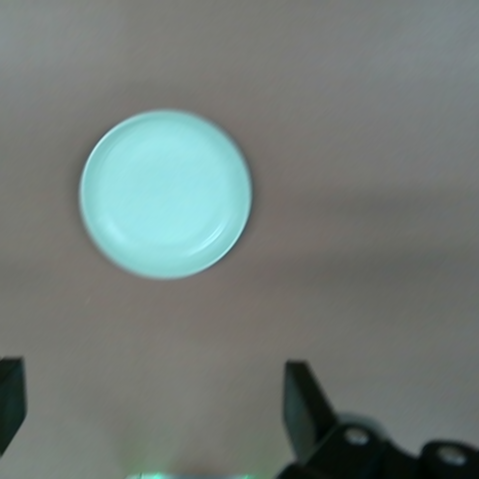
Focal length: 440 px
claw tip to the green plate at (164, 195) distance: 14.9 inches
